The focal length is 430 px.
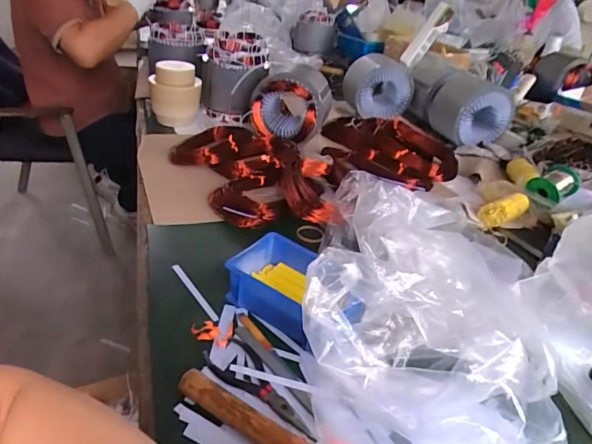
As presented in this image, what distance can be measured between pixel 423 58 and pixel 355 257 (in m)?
1.112

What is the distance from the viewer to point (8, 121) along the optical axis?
5.042 ft

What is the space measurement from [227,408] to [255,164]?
52.8 cm

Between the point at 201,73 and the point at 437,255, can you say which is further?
the point at 201,73

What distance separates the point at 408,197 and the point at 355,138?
549 millimetres

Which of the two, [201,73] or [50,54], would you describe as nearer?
[201,73]

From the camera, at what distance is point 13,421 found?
10.02 inches

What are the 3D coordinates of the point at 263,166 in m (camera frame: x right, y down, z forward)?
(-0.063, -0.105, 0.826)

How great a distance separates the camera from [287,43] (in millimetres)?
1750

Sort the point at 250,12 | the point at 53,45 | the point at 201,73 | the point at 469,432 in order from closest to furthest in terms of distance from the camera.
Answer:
the point at 469,432, the point at 201,73, the point at 53,45, the point at 250,12

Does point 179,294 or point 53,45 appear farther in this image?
point 53,45

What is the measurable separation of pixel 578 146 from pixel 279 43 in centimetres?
116.0

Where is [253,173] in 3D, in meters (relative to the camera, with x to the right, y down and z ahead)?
(-0.079, -0.090, 0.798)

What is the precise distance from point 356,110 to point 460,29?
3.748 feet

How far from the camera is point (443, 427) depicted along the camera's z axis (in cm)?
33.7

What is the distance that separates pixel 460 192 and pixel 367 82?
424 millimetres

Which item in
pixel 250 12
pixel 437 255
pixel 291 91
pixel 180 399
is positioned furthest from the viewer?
pixel 250 12

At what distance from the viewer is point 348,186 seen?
591 millimetres

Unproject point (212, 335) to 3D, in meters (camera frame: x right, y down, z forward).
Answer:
(-0.091, 0.124, 0.468)

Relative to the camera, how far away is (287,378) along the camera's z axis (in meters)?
0.436

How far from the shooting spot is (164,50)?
1147 millimetres

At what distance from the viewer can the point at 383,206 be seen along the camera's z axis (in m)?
0.547

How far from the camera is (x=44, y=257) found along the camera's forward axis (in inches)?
76.59
